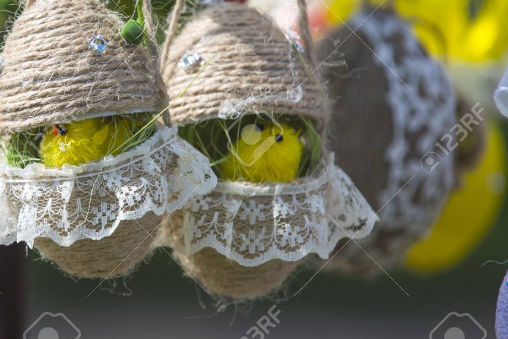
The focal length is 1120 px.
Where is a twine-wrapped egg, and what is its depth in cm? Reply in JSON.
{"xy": [74, 89], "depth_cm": 35.4}
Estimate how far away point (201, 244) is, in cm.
38.0
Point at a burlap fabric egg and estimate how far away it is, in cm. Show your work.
Position in the image: (249, 211)
Edges: (231, 4), (275, 289)
Apparent size = √((275 - 231)² + (289 - 4)²) = 288 px
Real size ≈ 9.8 cm
Depth = focal length · real size / apparent size = 1120 · 9.8 / 288 = 38.1 cm
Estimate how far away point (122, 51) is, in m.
0.36
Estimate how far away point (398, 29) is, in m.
0.52
